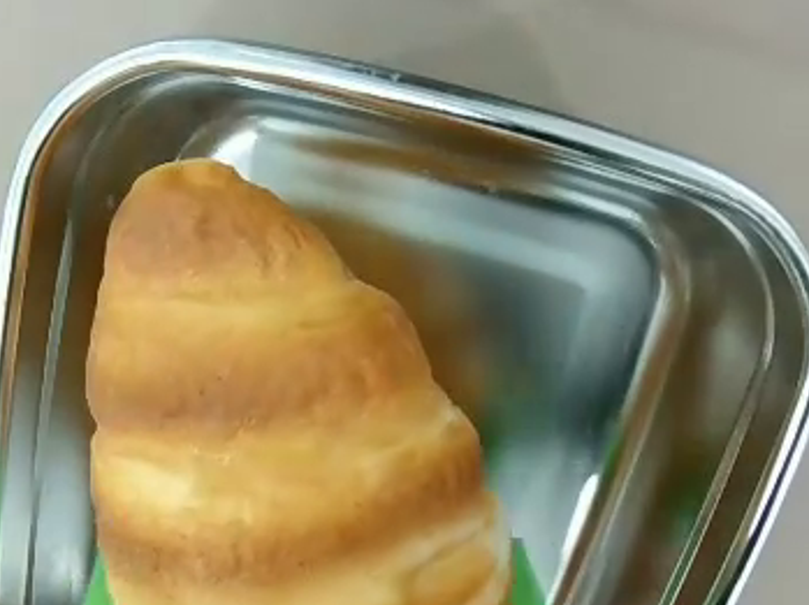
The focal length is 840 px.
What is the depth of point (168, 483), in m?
0.100
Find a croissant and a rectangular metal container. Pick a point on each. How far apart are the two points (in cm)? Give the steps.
Croissant: at (297, 520), depth ≈ 9.8 cm
Rectangular metal container: at (617, 309), depth ≈ 16.2 cm
Gap in the image plane ≈ 6.6 cm
Depth gap = 16.2 - 9.8 = 6.4 cm
Distance = √(gap in the image plane² + depth gap²) = √(6.6² + 6.4²) = 9.2 cm
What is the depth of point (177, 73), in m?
0.111
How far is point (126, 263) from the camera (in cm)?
10.5
